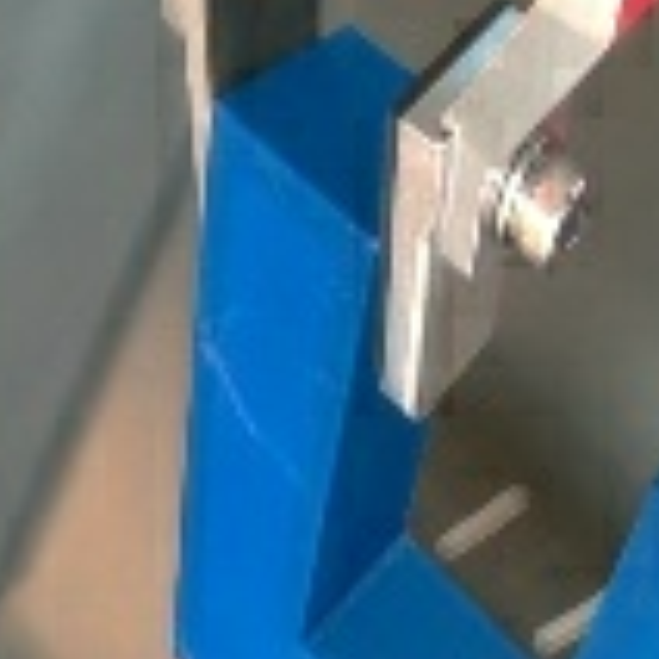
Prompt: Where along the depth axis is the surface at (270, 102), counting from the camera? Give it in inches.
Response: Somewhere near 5.6 inches.

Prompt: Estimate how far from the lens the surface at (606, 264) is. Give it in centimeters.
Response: 41.0 centimeters from the camera.

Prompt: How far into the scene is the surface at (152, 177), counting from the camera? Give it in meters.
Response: Its depth is about 0.475 meters.

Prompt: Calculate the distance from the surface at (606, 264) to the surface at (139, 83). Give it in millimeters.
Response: The distance is about 220 millimeters.

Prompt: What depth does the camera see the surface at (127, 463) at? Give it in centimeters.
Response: 48.7 centimeters.

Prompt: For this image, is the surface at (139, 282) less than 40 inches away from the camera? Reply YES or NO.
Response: YES.

